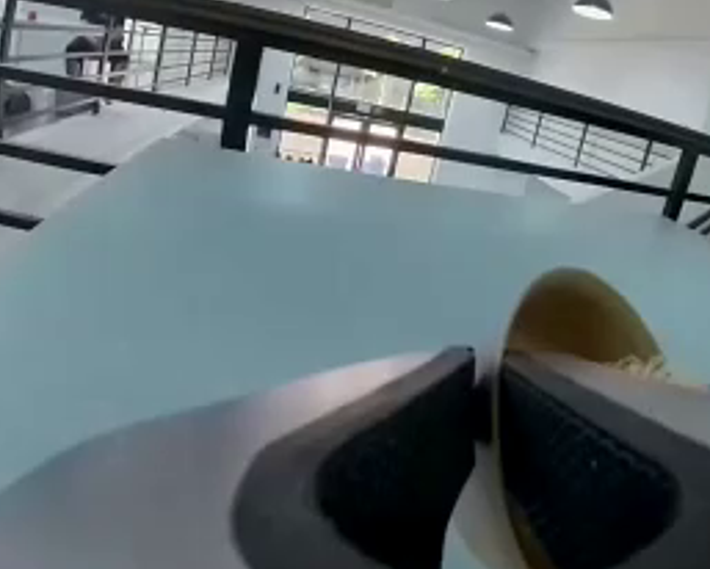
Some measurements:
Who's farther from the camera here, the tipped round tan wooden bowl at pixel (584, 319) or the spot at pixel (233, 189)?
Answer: The spot at pixel (233, 189).
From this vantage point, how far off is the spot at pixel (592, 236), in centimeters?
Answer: Approximately 68.9cm.
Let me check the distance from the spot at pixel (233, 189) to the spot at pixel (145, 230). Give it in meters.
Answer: Approximately 0.176m.
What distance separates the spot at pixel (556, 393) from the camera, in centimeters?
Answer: Approximately 8.8cm.
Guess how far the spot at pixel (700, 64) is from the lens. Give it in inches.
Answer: Approximately 134.6in.
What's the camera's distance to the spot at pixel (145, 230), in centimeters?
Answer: Approximately 43.6cm.
